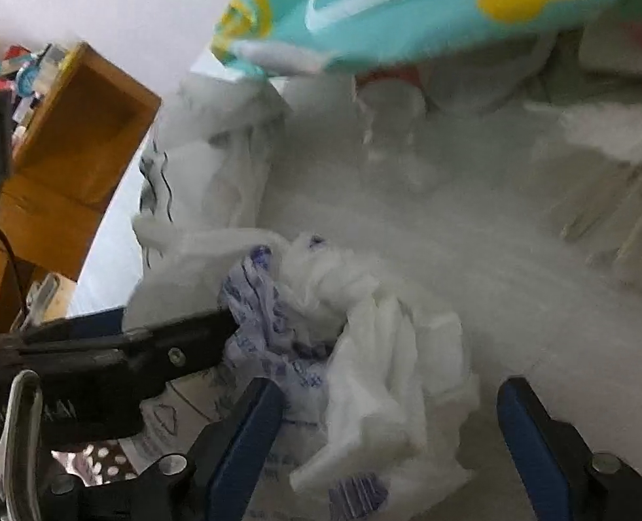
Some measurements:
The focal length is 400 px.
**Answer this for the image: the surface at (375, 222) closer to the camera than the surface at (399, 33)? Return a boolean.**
false

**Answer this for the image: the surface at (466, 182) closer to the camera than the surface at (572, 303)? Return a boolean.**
false

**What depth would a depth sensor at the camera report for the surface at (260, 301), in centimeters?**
12.4

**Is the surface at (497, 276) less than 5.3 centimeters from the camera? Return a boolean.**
false

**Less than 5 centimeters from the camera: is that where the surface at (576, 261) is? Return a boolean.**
false

